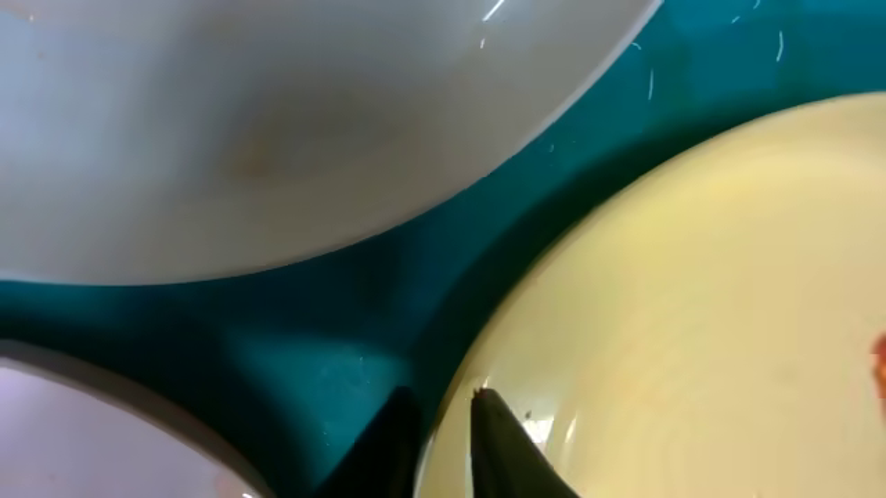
> How far is the fingertip position from the white plate seen at (236, 130) (inches)? Number only.
2.7
> How far is the fingertip position from the turquoise tray seen at (281, 347) (inches)? Number only.
1.5
